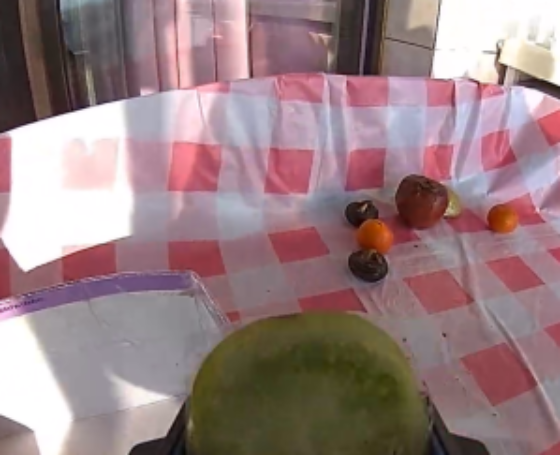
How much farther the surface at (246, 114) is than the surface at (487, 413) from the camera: 6.4 inches.
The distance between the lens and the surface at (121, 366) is 10.7 inches.
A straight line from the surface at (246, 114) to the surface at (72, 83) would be 8.4 inches long.
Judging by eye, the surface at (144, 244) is 17.3 inches from the camera.
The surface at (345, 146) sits 20.2 inches from the camera.
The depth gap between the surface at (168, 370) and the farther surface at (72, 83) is 6.0 inches.
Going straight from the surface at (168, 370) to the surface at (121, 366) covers 1.4 inches.
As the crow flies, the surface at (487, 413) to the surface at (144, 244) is 14.5 inches.
